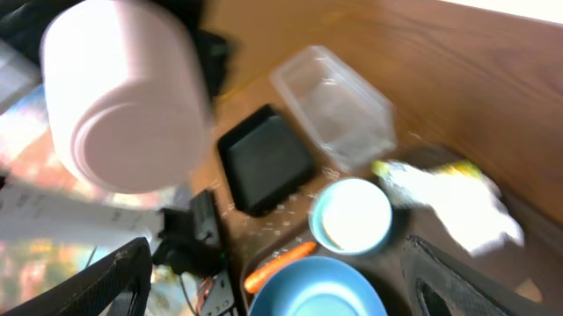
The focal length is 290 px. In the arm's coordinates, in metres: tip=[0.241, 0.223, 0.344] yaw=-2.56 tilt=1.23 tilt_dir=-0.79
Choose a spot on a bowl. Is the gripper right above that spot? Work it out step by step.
Bowl: at (350, 216)
Where the gripper would land: below the picture
Offset right in the picture: about -0.048 m
Offset up in the picture: about 0.207 m
Picture right, in the arm's axes = (cos(yaw), sin(yaw)) = (cos(-2.56), sin(-2.56)) = (-0.836, -0.549)
Picture up, in the arm's axes = (-sin(yaw), cos(yaw)) = (0.549, -0.836)
Move = offset right * picture right + offset up * picture up = -0.048 * (-0.836, -0.549) + 0.207 * (0.549, -0.836) = (0.154, -0.147) m
Target = tip + move = (0.241, 0.223) + (0.154, -0.147) = (0.395, 0.076) m
Length of the move = sqrt(0.154^2 + (-0.147)^2) = 0.213 m
Lined up (within 0.02 m)? 0.213 >= 0.02, so no
